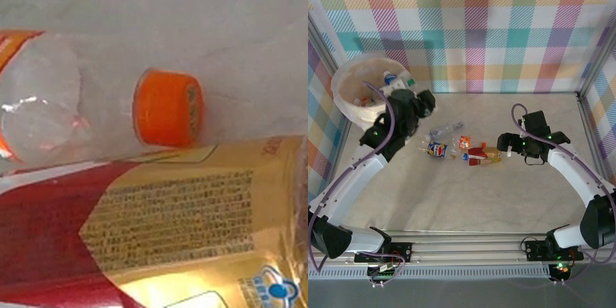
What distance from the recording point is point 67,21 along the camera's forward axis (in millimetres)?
326

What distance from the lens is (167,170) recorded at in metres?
0.216

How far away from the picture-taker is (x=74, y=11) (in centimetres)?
32.5

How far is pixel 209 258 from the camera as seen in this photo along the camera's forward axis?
0.194 meters

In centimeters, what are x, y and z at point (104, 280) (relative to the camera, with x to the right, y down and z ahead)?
(-1.6, 4.3, 21.1)

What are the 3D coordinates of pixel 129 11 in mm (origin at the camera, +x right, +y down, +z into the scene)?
(-10, -66, 308)

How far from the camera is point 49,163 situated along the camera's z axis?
27.1cm

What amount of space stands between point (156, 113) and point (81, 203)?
1.95 inches

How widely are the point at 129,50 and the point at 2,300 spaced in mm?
131

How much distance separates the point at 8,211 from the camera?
24.3 cm

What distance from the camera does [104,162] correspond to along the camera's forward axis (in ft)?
0.781

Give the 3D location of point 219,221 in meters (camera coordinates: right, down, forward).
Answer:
(0.021, 0.021, 0.194)

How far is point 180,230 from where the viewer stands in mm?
201

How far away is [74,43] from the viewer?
0.935 ft
